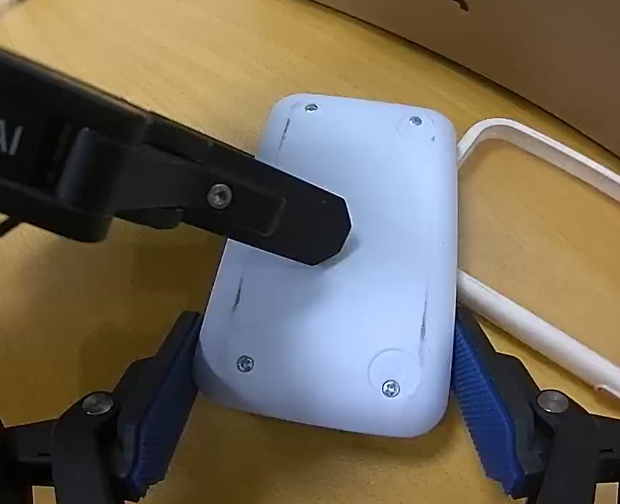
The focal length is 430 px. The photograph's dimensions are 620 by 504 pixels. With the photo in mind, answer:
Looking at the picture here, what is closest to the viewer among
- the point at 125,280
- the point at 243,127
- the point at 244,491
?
the point at 244,491

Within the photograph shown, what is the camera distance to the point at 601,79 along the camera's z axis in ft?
0.40

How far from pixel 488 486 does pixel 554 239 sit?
0.08 m

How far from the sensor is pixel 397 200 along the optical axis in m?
0.12

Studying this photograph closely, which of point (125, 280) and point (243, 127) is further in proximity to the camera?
point (243, 127)

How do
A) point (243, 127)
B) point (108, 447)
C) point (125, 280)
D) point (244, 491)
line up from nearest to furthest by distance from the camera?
point (108, 447) < point (244, 491) < point (125, 280) < point (243, 127)

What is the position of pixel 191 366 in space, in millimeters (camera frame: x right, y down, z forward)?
(-30, 29, 103)

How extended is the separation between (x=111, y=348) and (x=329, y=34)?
0.18 meters

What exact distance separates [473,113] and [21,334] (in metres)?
0.20

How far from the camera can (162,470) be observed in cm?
7.7

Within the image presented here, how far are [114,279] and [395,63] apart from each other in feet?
0.50

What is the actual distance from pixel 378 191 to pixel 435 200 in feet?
0.05

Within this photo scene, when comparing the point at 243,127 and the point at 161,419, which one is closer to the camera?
the point at 161,419

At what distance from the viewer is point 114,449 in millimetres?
69

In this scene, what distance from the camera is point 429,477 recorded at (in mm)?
106

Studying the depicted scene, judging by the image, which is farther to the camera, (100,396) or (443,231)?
(443,231)

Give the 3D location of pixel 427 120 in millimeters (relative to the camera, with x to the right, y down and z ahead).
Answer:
(38, -42, 130)

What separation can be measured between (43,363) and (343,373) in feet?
0.37

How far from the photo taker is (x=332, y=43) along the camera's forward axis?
0.646 ft

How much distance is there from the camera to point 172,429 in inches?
3.45

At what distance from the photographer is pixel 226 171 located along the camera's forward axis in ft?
0.27

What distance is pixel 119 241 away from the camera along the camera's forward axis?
0.16m

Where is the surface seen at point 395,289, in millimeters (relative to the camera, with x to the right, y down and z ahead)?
(21, 10, 106)
